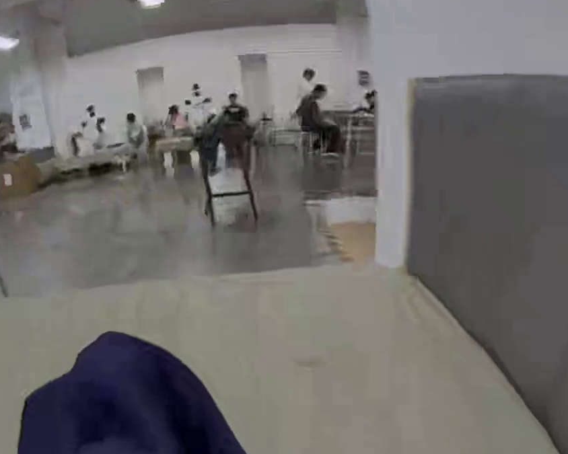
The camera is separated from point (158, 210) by 358.0 cm.
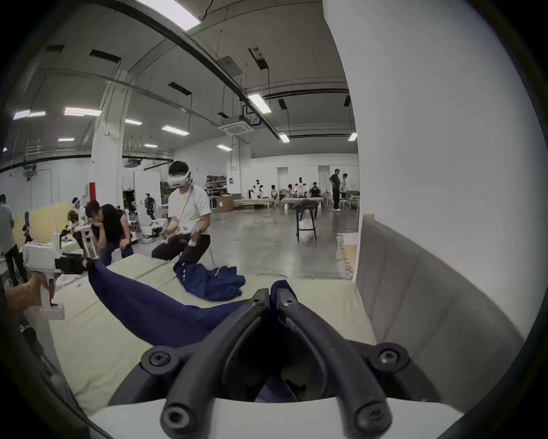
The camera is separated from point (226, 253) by 267.4 cm.
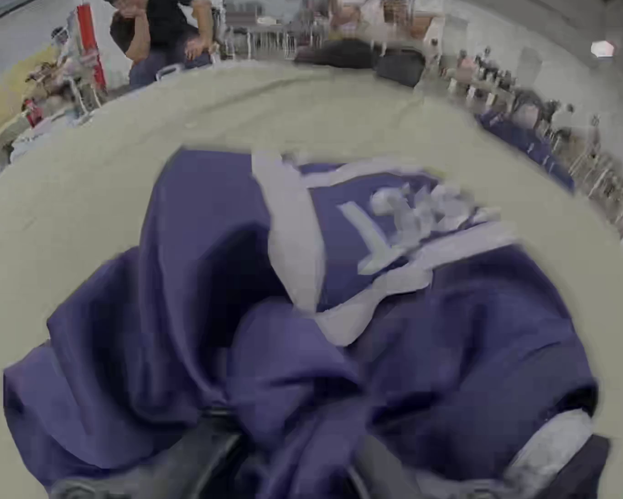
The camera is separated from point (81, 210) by 21.5 cm.
